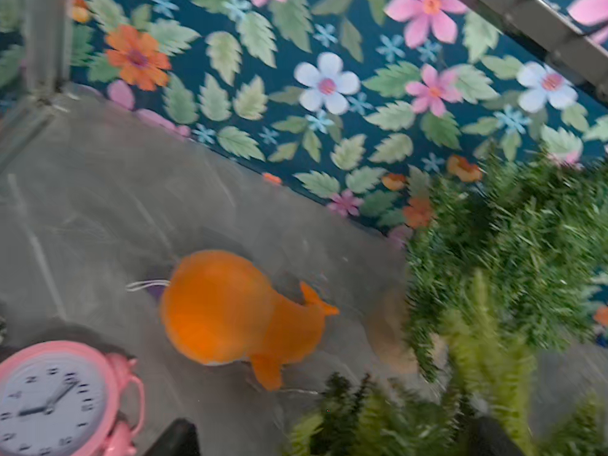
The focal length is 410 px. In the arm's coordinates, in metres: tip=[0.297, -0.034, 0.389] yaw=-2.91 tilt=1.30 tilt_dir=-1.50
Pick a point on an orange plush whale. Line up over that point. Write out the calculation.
Orange plush whale: pixel (227, 318)
Going straight down, the gripper lands: below the picture
Offset right in the picture ≈ 0.031 m
Offset up in the picture ≈ 0.186 m
Picture right, in the arm's axes = (cos(yaw), sin(yaw)) = (cos(-2.91), sin(-2.91)) = (-0.973, -0.230)
Picture up, in the arm's axes = (-sin(yaw), cos(yaw)) = (0.230, -0.973)
Move = offset right · picture right + offset up · picture up = 0.031 · (-0.973, -0.230) + 0.186 · (0.230, -0.973) = (0.013, -0.188) m
New position = tip + move = (0.297, -0.034) + (0.013, -0.188) = (0.310, -0.222) m
Length of the move = √(0.013² + (-0.188)²) = 0.188 m
Already lined up (within 0.02 m)? 0.188 ≥ 0.02, so no
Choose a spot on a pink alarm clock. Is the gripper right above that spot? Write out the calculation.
Pink alarm clock: pixel (43, 418)
Going straight down, the gripper lands: below the picture
Offset right in the picture ≈ -0.089 m
Offset up in the picture ≈ 0.095 m
Picture right, in the arm's axes = (cos(yaw), sin(yaw)) = (cos(-2.91), sin(-2.91)) = (-0.973, -0.230)
Picture up, in the arm's axes = (-sin(yaw), cos(yaw)) = (0.230, -0.973)
Move = offset right · picture right + offset up · picture up = -0.089 · (-0.973, -0.230) + 0.095 · (0.230, -0.973) = (0.108, -0.072) m
New position = tip + move = (0.297, -0.034) + (0.108, -0.072) = (0.405, -0.106) m
Length of the move = √(0.108² + (-0.072)²) = 0.130 m
Lined up (within 0.02 m)? 0.130 ≥ 0.02, so no
